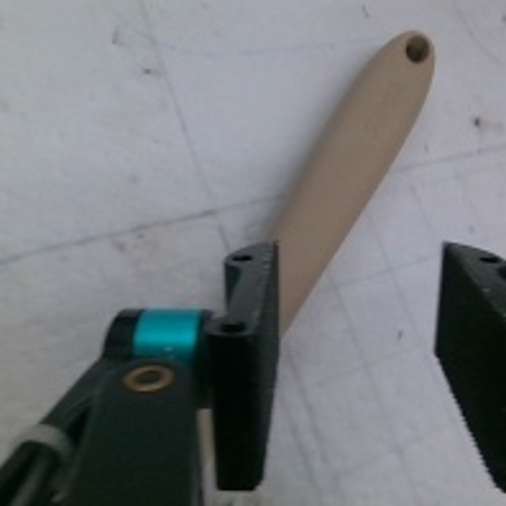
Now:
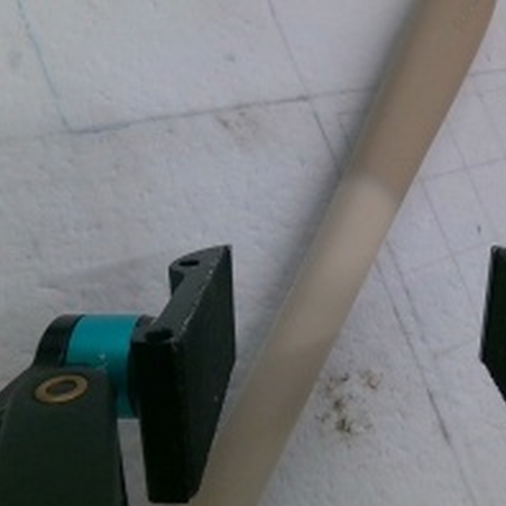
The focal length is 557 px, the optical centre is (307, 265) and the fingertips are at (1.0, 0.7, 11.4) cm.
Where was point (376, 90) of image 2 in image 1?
[291, 193]
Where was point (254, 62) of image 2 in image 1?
[158, 181]
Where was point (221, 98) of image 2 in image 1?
[119, 221]
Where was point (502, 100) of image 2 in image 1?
[439, 193]
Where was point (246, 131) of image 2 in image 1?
[143, 253]
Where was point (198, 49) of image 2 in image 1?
[100, 175]
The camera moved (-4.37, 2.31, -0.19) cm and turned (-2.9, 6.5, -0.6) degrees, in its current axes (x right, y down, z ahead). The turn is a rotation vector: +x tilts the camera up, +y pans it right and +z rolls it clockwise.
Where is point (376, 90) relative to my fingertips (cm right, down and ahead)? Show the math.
Same point in image 1: (291, 193)
Lens distortion: small
Corrected for the turn = (291, 193) rotated by (2.9, -6.5, 0.6) degrees = (228, 163)
Parallax in x = 228 - 376 = -148 px
Pixels from centre = 228 - 307 = -79 px
Depth = (focal length * move right - pixels from centre * move ahead) / parallax = (557 * (-4.37) - (-79) * (-0.19)) / (-148) = (-2434.09 - 15.01) / (-148) = -2449.1 / (-148) = 16.5 cm
Right of the camera = (x - centre x) * depth / focal length = (376 - 307) * 16.5 / 557 = 2.0 cm
Down from the camera = (y - centre y) * depth / focal length = (90 - 265) * 16.5 / 557 = -5.2 cm
From the fingertips = (right, down, depth) - fingertips = (2.0, -5.2, 16.5) - (1.0, 0.7, 11.4) = (1.0, -5.9, 5.1) cm
Would the fingertips close on that exact spot? no
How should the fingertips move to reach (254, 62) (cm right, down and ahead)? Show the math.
Same point in image 1: (158, 181)
Lens distortion: small
Corrected for the turn = (158, 181) rotated by (2.9, -6.5, 0.6) degrees = (87, 146)
Parallax in x = 87 - 254 = -167 px
Pixels from centre = 87 - 307 = -220 px
Depth = (focal length * move right - pixels from centre * move ahead) / parallax = (557 * (-4.37) - (-220) * (-0.19)) / (-167) = (-2434.09 - 41.8) / (-167) = -2475.89 / (-167) = 14.8 cm
Right of the camera = (x - centre x) * depth / focal length = (254 - 307) * 14.8 / 557 = -1.4 cm
Down from the camera = (y - centre y) * depth / focal length = (62 - 265) * 14.8 / 557 = -5.4 cm
From the fingertips = (right, down, depth) - fingertips = (-1.4, -5.4, 14.8) - (1.0, 0.7, 11.4) = (-2.4, -6.1, 3.4) cm
Would the fingertips close on that exact spot? no
